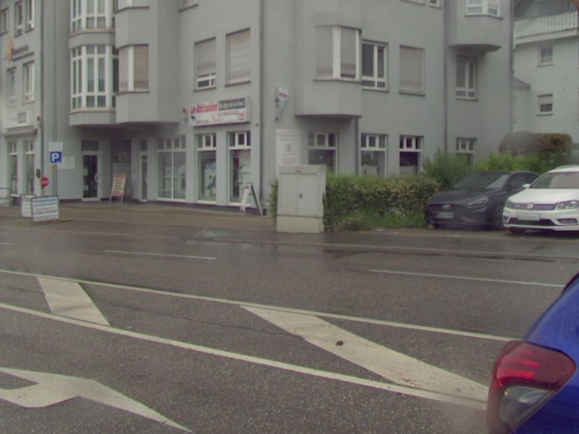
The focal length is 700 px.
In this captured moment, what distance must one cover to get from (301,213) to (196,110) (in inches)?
378

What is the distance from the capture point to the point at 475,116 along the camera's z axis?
28.7 meters

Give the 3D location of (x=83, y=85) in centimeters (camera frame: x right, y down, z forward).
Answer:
(-799, -496, 2664)

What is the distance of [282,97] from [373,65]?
6.13 m

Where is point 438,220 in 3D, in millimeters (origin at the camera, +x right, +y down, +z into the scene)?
(3516, 71, 16834)

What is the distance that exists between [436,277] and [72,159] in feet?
72.7

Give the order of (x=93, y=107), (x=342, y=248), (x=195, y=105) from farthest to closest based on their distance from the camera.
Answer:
1. (x=93, y=107)
2. (x=195, y=105)
3. (x=342, y=248)

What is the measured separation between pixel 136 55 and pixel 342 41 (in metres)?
7.88

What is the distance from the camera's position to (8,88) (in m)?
31.4

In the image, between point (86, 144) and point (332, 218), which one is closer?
point (332, 218)

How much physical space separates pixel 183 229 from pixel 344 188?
4871 millimetres

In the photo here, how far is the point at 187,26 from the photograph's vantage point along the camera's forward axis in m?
25.1

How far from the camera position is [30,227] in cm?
2134

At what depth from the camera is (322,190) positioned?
1624 centimetres

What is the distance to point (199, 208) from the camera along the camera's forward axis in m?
24.9

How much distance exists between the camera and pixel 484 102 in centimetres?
2912

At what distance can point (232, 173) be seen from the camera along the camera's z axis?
23942 millimetres

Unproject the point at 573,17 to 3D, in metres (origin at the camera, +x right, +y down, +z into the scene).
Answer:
(15.22, -10.44, 37.84)

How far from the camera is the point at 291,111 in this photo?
2244cm

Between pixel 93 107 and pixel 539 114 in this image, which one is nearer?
pixel 93 107

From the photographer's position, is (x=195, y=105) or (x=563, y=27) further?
(x=563, y=27)

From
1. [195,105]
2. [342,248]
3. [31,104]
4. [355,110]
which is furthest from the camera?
[31,104]

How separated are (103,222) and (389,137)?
34.8 ft
